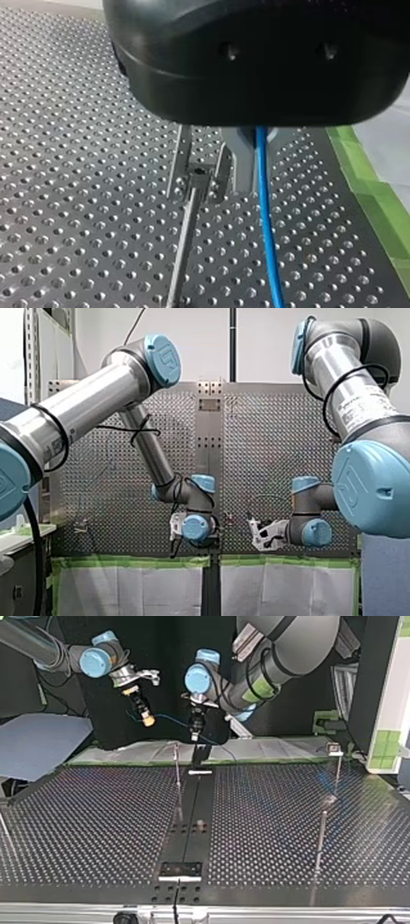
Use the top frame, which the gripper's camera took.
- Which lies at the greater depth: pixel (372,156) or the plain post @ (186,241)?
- My answer is pixel (372,156).
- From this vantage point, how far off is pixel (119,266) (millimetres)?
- I'd estimate 341 millimetres.
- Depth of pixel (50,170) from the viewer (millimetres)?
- Pixel (50,170) sits about 421 millimetres away.
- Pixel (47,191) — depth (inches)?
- Close to 15.5 inches.
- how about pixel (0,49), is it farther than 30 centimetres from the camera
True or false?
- True.
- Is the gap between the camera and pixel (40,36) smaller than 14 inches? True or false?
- False.
